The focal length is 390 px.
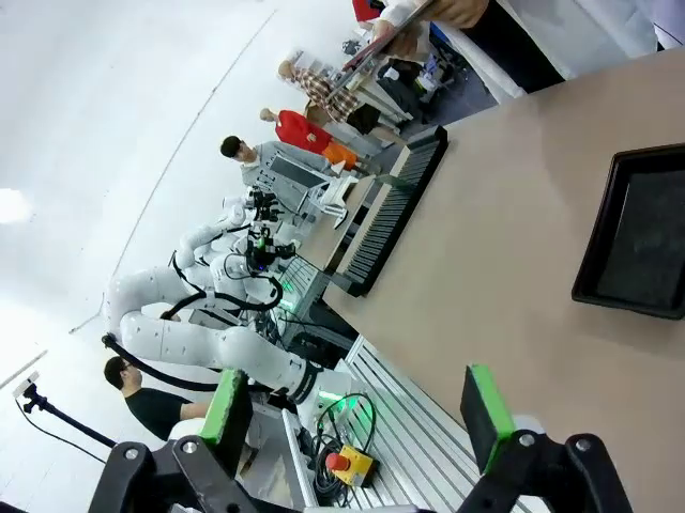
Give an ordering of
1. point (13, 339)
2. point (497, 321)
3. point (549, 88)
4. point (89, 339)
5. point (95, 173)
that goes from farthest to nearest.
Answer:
point (95, 173) > point (89, 339) > point (13, 339) > point (549, 88) > point (497, 321)

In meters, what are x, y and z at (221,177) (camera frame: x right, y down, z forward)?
(-1.650, -1.169, 4.941)

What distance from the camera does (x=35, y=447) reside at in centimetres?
195.9

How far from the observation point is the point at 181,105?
4.514 m

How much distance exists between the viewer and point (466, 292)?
0.579 metres

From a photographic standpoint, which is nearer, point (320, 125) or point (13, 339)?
point (13, 339)

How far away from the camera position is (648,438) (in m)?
0.223

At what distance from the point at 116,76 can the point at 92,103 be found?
19.03 inches

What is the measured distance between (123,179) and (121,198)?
0.867 feet

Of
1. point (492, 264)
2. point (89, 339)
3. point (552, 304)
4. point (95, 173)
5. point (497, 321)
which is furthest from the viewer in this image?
point (95, 173)

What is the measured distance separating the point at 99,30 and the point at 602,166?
592.8 centimetres

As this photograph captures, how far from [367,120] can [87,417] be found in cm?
404.8

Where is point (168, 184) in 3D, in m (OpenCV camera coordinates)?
(-2.354, -1.081, 4.764)

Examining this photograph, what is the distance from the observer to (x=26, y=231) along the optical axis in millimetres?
4208

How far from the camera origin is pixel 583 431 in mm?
286

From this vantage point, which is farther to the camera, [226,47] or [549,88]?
[226,47]

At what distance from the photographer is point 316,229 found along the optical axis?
2642 millimetres

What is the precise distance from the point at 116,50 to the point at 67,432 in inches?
183.48

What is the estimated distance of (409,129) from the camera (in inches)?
166.68

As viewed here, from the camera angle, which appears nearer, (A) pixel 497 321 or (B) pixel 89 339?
(A) pixel 497 321

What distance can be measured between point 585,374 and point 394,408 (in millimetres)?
582

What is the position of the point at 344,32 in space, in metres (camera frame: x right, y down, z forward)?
(0.008, -3.267, 4.759)

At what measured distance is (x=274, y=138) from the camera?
4983mm
